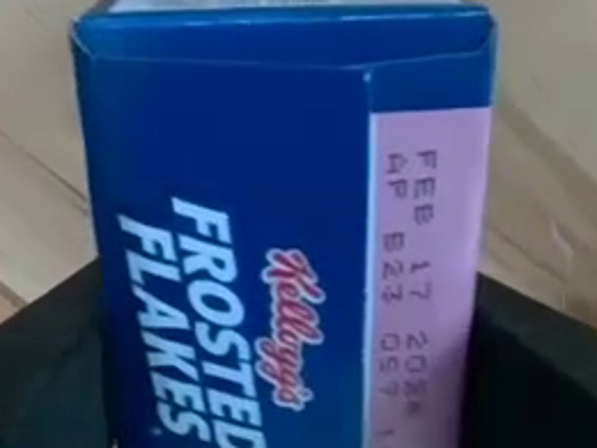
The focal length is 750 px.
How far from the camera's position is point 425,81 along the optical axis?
7.1 centimetres

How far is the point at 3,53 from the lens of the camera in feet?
0.60

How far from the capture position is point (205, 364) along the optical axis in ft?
0.27

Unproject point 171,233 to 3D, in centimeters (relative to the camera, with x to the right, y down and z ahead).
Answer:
(-1.3, 0.1, 7.6)

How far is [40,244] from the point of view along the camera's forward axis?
207 millimetres

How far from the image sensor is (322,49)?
2.68 inches

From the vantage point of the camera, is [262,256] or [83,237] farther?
[83,237]

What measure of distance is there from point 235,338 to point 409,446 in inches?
0.94

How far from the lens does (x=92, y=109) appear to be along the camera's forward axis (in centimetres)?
7.0

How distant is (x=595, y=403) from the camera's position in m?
0.07

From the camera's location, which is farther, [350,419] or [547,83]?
[547,83]

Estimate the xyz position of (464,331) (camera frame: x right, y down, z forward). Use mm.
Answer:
(18, 12, 87)

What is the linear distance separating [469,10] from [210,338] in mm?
42

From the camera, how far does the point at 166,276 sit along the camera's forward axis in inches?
3.06

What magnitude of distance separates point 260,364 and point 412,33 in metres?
0.04

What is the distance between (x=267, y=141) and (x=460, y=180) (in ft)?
0.07

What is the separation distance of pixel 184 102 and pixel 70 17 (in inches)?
5.11

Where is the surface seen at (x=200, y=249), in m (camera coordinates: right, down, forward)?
(-0.010, 0.003, 0.076)

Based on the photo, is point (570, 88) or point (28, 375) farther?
point (570, 88)

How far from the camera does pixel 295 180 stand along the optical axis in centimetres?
7.3
